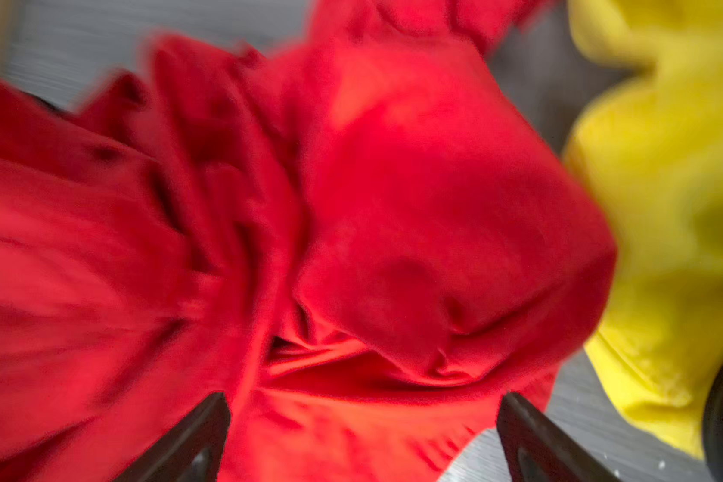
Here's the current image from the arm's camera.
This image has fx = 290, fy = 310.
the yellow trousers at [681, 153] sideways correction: 123 mm to the right
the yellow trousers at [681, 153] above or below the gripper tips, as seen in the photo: above
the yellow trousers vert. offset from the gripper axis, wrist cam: 65 mm up
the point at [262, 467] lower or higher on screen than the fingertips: lower
